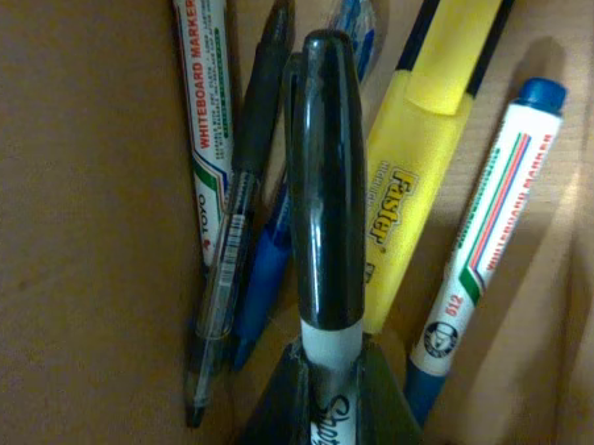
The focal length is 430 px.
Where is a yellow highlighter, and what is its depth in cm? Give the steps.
Pixel: (459, 28)
Endpoints: (373, 125), (451, 157)
Apparent size = sqrt((451 - 373)**2 + (157 - 125)**2) = 84 px
Actual size ~ 2.4 cm
Depth = focal length * actual size / apparent size = 430 * 2.4 / 84 = 12.3 cm
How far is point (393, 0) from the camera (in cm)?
13.5
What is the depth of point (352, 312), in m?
0.084
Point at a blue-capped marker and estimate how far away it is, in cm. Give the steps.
Pixel: (528, 133)
Endpoints: (457, 240), (499, 258)
Apparent size = sqrt((499 - 457)**2 + (258 - 240)**2) = 46 px
Actual size ~ 1.4 cm
Depth = focal length * actual size / apparent size = 430 * 1.4 / 46 = 13.1 cm
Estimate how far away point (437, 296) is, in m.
0.146
